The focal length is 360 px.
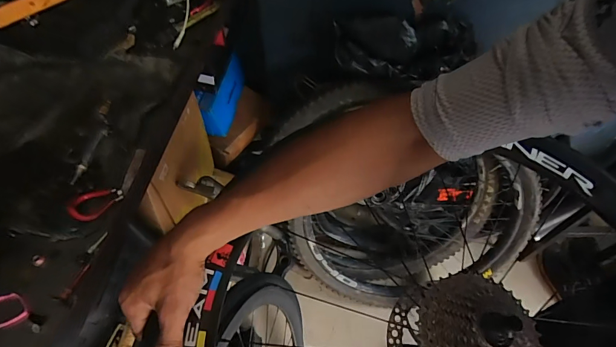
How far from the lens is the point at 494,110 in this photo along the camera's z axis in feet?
0.864

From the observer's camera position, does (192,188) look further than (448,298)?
Yes

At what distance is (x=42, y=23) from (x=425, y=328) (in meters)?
0.642

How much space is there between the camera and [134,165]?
45.5 cm

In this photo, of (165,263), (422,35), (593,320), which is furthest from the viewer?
(422,35)

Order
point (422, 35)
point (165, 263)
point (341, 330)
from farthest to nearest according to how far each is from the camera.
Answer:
point (341, 330)
point (422, 35)
point (165, 263)

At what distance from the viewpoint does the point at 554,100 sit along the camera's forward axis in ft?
0.765

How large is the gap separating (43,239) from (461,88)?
443mm

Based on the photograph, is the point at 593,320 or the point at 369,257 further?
the point at 369,257

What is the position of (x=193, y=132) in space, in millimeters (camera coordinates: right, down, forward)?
(-227, -82, 733)

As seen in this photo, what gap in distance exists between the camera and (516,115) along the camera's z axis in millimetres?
256

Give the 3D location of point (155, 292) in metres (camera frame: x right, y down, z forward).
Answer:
(-0.145, 0.114, 0.353)

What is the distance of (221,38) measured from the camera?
34.29 inches

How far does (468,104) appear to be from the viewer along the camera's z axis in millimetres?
274

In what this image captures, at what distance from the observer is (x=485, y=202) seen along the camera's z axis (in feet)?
3.283

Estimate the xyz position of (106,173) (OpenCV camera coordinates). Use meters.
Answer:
(-0.241, 0.000, 0.445)

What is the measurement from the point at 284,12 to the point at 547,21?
706 mm

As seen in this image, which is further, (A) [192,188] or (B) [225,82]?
(B) [225,82]

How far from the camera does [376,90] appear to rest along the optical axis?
83.9 cm

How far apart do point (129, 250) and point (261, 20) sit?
67.1 cm

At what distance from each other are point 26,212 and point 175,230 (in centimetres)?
17.7

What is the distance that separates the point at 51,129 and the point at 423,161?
0.464 m

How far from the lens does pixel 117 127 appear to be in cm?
46.7
